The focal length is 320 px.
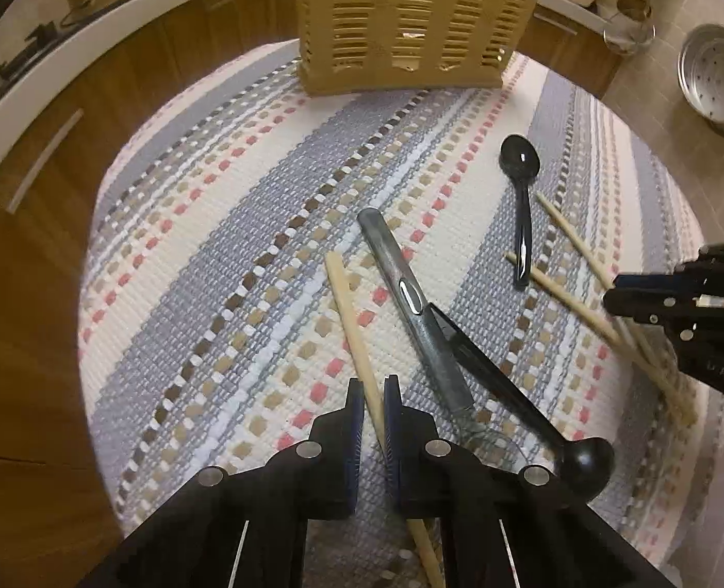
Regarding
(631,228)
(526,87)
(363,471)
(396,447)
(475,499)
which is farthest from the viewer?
(526,87)

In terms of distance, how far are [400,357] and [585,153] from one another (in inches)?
9.61

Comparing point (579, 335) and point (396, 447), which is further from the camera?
point (579, 335)

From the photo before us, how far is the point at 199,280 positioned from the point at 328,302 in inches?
2.65

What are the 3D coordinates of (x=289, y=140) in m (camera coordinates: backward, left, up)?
(-0.182, 0.047, 0.098)

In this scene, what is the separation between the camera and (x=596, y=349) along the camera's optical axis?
0.460ft

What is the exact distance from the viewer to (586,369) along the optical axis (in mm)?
135

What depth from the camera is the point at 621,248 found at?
0.170 meters

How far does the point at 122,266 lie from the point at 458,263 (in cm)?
18.7

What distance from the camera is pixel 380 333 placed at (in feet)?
0.458

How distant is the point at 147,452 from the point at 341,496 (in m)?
0.111

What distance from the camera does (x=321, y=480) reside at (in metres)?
0.069

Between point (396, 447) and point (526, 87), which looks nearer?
point (396, 447)

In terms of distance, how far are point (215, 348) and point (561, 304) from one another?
0.178 metres

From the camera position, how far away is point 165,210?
0.523ft

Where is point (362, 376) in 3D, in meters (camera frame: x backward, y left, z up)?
(-0.130, 0.000, -0.035)

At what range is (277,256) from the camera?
151mm

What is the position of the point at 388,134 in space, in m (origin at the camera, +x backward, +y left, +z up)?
(-0.189, -0.016, 0.105)

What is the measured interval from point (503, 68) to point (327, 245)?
0.236 meters

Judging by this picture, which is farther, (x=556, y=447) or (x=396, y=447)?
(x=556, y=447)

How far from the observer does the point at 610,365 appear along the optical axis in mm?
138

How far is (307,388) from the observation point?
0.422 feet

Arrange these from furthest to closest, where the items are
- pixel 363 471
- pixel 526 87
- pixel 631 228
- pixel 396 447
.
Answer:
pixel 526 87 > pixel 631 228 > pixel 363 471 > pixel 396 447
